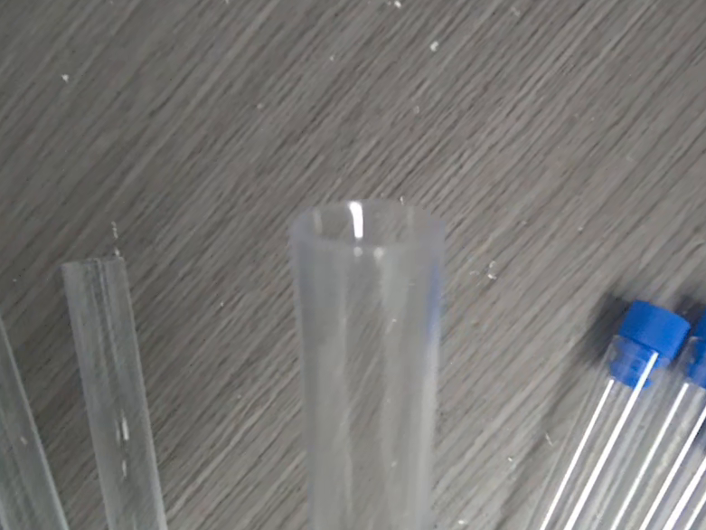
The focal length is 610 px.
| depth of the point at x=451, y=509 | 169 mm. |
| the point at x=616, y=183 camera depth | 173 mm. |
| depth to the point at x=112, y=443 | 166 mm. |
